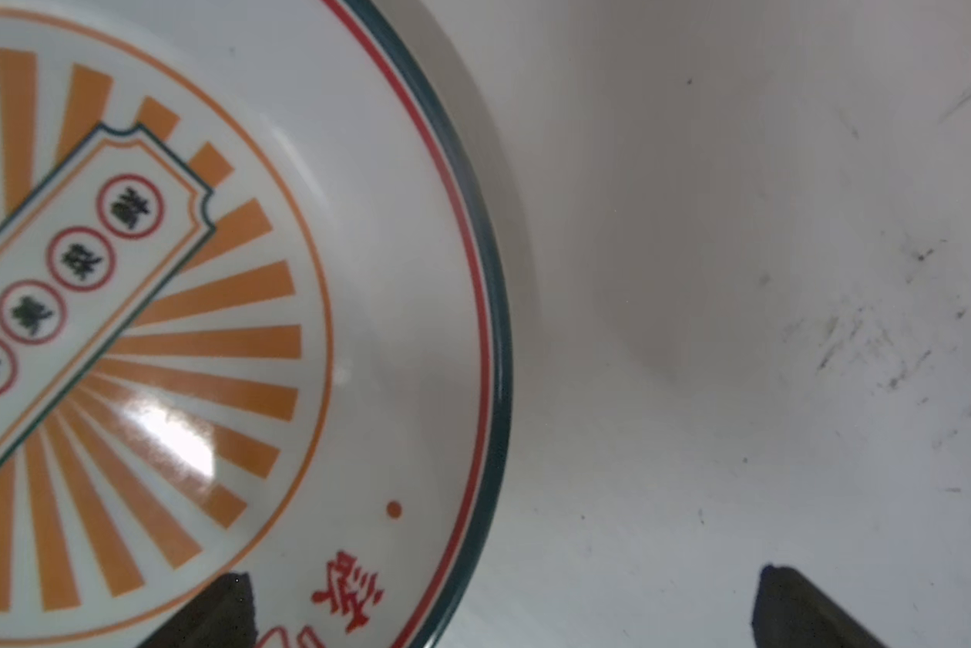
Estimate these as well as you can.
Operator: how much left or right till im lined up with the cream plate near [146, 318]
Roughly is fine.
Robot: It comes to 69 mm to the left.
Operator: Compute the depth of the cream plate in camera coordinates. Roughly is fine.
Robot: 100 mm or so.
Operator: Need the vertical delta between the gripper's pointing axis and the cream plate in tool coordinates. Roughly is fine.
Robot: That's 40 mm up, gripper frame.
